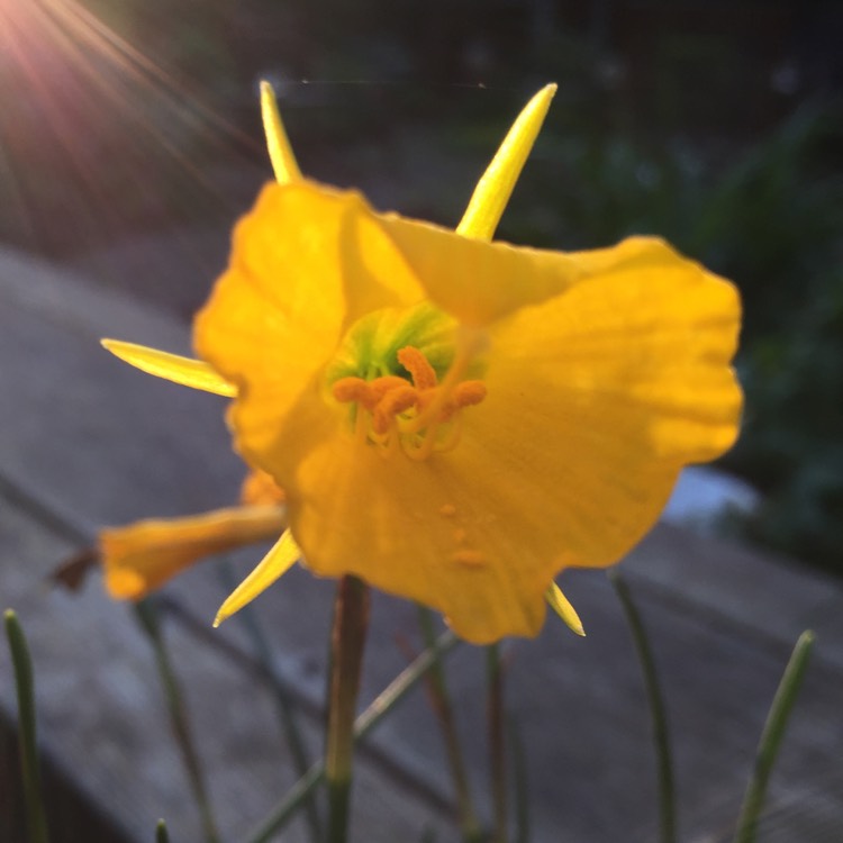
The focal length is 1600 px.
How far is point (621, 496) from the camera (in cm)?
9.9
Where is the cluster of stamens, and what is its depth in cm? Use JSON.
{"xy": [410, 406], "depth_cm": 10.1}
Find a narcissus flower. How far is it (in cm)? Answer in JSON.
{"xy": [460, 393], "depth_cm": 9.8}
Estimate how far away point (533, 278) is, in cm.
8.9
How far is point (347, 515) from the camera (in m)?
0.094
